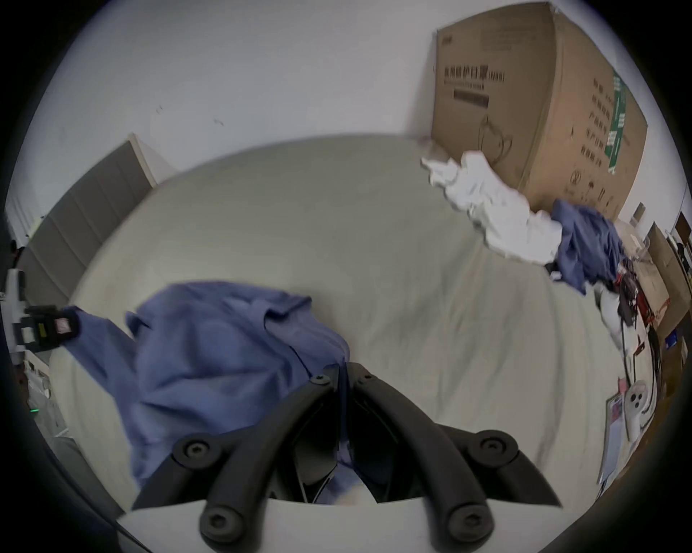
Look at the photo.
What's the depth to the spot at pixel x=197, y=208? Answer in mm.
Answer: 418 mm
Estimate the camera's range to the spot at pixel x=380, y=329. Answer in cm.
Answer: 21 cm
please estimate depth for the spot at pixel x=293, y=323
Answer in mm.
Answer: 209 mm
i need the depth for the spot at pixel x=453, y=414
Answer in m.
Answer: 0.15 m
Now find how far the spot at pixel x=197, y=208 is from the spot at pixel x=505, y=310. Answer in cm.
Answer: 66 cm
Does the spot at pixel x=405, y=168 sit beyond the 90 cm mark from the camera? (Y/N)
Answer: N
